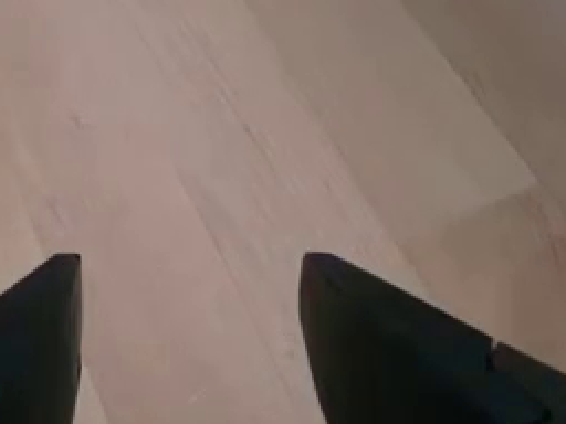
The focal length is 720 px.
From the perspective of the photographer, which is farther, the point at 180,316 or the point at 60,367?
the point at 180,316

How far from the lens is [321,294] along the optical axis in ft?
0.33

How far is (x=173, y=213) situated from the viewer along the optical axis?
0.21m

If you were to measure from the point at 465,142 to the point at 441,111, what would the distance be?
12mm

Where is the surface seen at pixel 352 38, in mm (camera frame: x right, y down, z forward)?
(22, -57, 242)

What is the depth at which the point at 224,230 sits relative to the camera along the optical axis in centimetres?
21.0

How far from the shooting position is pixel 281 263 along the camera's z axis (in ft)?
0.68

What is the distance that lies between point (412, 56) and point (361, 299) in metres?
0.16

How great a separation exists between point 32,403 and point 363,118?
174mm

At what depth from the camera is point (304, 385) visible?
19.6 cm

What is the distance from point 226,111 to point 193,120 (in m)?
0.01

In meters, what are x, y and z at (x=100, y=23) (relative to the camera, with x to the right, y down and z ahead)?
(-0.062, -0.064, 0.235)

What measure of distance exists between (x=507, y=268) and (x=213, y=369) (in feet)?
0.28

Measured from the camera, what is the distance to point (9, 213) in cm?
20.5

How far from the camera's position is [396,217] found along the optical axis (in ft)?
0.71

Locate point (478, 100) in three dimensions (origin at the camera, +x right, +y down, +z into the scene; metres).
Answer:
(0.059, -0.035, 0.237)

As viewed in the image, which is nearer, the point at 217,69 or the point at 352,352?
the point at 352,352

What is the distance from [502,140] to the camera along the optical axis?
232 mm

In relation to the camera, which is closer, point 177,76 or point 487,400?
point 487,400

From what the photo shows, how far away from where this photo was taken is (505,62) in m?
0.24

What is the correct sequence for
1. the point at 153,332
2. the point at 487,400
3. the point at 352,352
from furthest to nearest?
1. the point at 153,332
2. the point at 352,352
3. the point at 487,400

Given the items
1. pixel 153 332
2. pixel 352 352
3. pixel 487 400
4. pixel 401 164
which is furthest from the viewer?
pixel 401 164
